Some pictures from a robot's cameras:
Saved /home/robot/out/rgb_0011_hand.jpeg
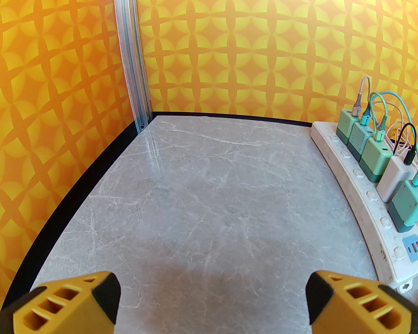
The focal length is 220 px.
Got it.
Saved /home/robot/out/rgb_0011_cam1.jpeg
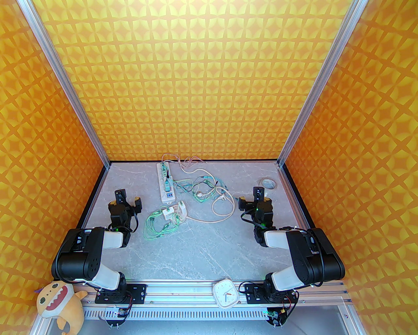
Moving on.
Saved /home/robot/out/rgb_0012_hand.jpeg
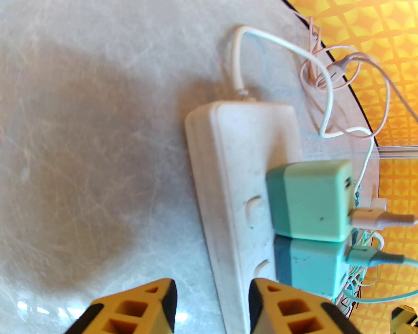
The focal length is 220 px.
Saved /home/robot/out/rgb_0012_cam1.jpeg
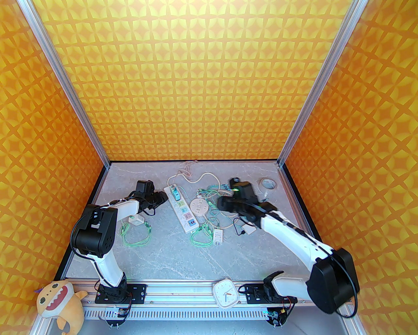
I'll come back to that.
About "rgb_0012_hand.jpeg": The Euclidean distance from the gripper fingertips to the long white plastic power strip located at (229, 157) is 2.3 in.
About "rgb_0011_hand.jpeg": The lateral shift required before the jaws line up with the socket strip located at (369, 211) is 7.5 in to the right.
